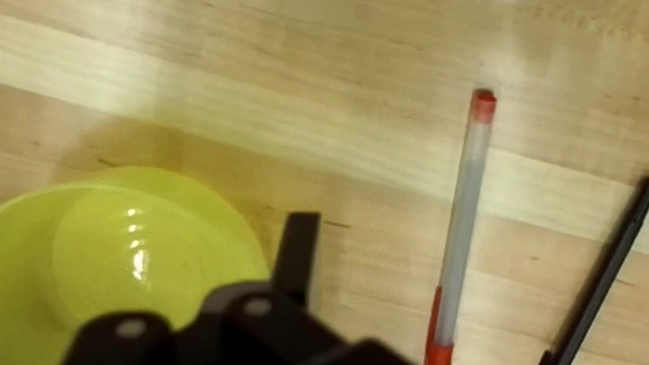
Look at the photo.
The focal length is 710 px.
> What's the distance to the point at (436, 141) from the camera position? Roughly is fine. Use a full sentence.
The distance from the camera to the point at (436, 141) is 27 cm.
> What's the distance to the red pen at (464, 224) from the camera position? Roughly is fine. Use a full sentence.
The distance from the camera to the red pen at (464, 224) is 28 cm.
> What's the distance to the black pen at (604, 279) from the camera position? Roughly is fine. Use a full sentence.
The distance from the camera to the black pen at (604, 279) is 28 cm.
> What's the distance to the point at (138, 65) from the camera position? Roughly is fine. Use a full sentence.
The distance from the camera to the point at (138, 65) is 27 cm.
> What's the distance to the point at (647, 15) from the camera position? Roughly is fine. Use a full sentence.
The distance from the camera to the point at (647, 15) is 25 cm.
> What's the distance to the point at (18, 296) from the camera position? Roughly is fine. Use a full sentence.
The distance from the camera to the point at (18, 296) is 30 cm.
